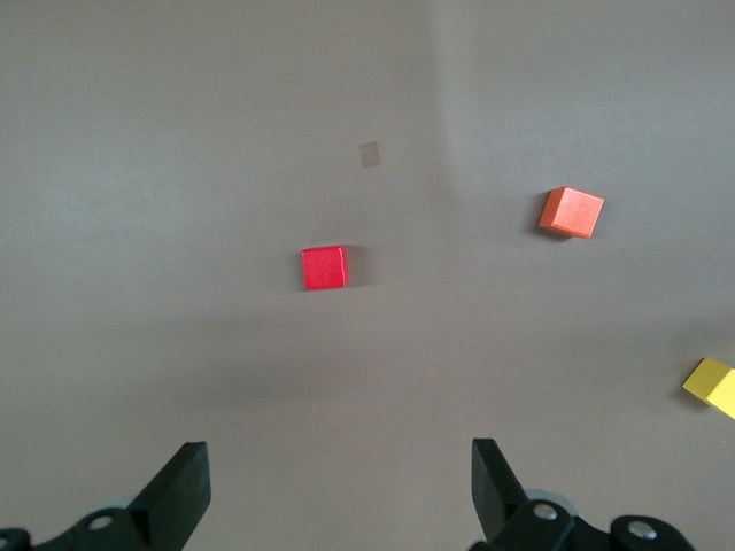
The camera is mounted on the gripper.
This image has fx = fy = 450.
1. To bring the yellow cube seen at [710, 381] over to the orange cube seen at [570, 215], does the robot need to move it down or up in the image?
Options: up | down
up
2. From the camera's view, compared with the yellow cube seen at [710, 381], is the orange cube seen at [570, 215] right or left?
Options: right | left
left
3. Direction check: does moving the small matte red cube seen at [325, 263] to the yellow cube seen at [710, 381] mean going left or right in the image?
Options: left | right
right
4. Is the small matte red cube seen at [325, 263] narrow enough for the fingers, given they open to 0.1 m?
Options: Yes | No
Yes
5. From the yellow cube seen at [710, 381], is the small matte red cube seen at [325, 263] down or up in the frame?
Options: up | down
up
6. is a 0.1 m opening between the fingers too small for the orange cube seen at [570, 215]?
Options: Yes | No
No
